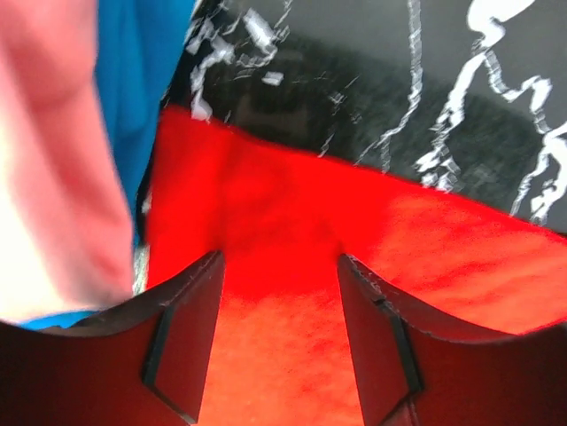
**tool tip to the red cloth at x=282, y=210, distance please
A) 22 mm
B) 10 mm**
A)

